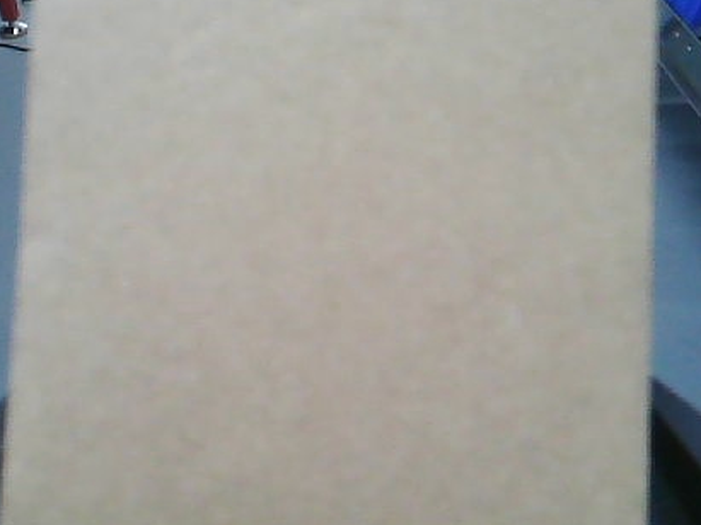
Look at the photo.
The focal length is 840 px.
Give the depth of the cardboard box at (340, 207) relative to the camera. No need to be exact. I'd estimate 3 inches.
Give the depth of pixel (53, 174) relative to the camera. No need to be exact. I'd estimate 3 inches.
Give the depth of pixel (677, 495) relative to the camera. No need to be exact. I'd estimate 4 inches.
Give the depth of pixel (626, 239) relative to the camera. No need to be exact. I'd estimate 3 inches.
